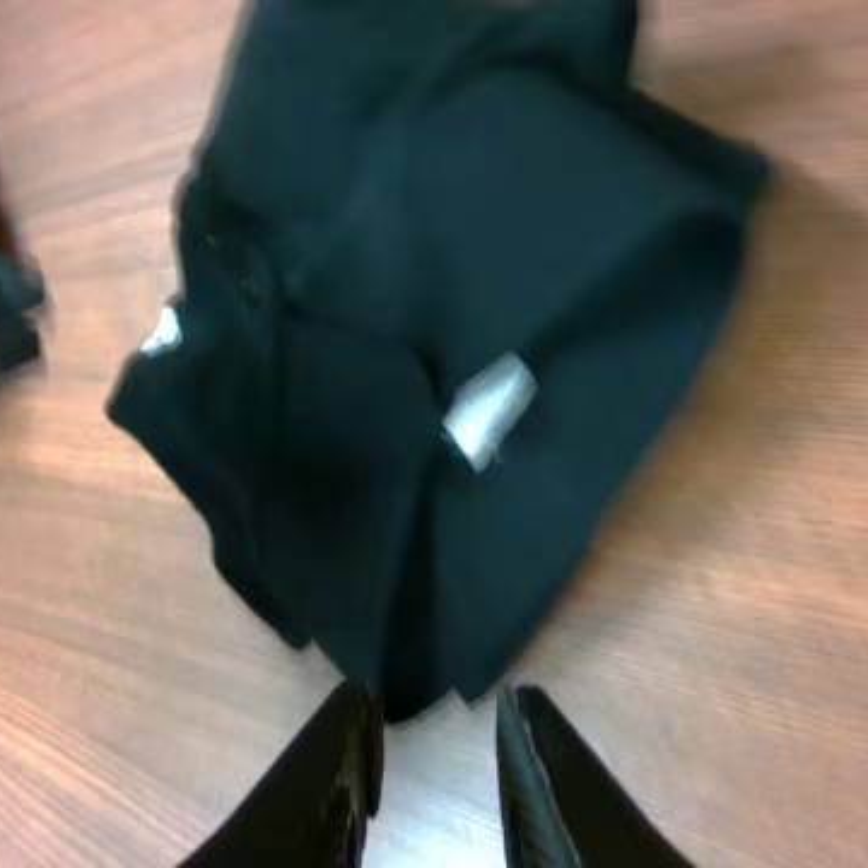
### In the gripper's own coordinates, how far up or down is the black garment at (x=454, y=206) from its approach axis?
Nudge it 3.8 centimeters up.

### From the tips of the fingers, how far forward along the approach axis is the black garment at (x=454, y=206)?
About 14.8 centimeters, forward only.

### sideways move needed to align with the black garment at (x=454, y=206)?
For the black garment at (x=454, y=206): 0.3 centimeters right.

